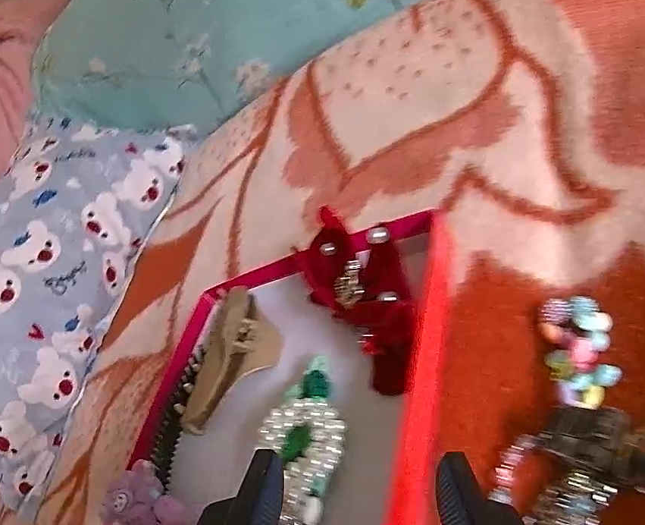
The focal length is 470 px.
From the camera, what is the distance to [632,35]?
268mm

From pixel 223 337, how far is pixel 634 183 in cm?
26.1

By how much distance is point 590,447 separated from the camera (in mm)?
149

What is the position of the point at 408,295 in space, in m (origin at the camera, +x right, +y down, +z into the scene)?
(0.039, 0.015, 0.209)

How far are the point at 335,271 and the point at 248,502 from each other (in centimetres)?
19.4

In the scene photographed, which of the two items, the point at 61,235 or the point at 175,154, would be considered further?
the point at 175,154

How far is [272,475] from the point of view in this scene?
0.103 metres

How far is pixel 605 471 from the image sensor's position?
5.57 inches

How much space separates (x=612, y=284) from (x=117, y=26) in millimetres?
628

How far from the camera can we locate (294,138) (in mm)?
476

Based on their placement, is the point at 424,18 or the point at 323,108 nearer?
the point at 424,18

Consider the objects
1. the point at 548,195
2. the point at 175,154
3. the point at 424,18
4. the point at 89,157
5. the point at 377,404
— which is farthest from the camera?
the point at 175,154

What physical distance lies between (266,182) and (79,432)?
330 mm

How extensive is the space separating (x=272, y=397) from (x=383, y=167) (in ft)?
0.644

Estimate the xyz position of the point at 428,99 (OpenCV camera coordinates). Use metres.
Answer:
(0.087, -0.141, 0.377)

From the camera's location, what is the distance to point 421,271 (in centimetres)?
26.4

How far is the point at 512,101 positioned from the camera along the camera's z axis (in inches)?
12.60

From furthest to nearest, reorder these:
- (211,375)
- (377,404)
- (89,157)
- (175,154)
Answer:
(175,154) > (89,157) > (211,375) > (377,404)

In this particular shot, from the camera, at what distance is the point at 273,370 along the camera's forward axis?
0.294 meters

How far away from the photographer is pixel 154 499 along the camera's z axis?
212mm

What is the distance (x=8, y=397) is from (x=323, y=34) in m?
0.521

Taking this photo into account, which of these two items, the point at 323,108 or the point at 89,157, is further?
the point at 89,157

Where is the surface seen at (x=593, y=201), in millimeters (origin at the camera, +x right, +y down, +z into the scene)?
(154, -41, 237)
